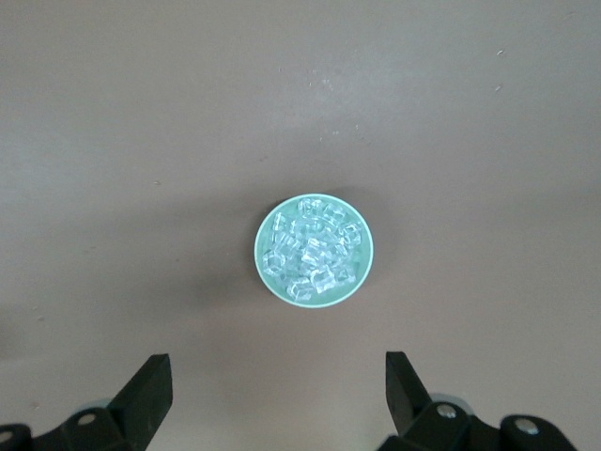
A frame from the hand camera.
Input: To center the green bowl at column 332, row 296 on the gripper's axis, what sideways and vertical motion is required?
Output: Right: 4.9 centimetres, down: 5.2 centimetres.
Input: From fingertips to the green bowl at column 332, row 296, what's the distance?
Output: About 26.8 centimetres.
